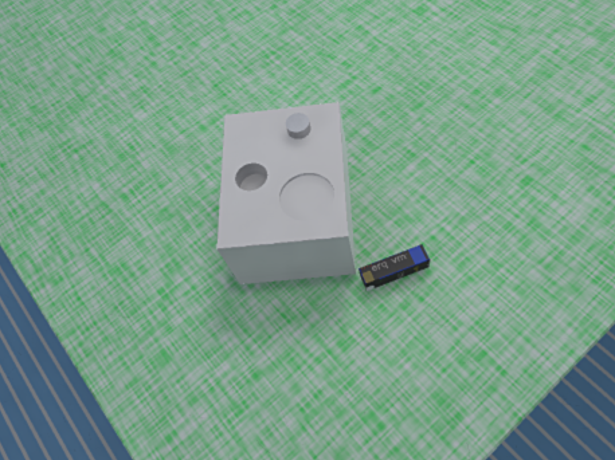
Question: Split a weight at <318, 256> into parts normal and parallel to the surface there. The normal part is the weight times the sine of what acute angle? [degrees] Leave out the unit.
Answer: 0

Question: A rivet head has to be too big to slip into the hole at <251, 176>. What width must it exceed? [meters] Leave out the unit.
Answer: 0.029

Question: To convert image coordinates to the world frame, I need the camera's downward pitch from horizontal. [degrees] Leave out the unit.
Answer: 61

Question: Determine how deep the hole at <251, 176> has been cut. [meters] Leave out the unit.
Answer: 0.017

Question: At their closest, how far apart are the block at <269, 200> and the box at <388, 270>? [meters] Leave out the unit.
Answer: 0.004

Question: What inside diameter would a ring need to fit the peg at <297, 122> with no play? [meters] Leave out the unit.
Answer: 0.021

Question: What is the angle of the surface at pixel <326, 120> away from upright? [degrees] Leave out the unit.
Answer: 90

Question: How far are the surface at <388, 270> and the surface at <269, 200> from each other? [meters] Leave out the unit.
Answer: 0.121

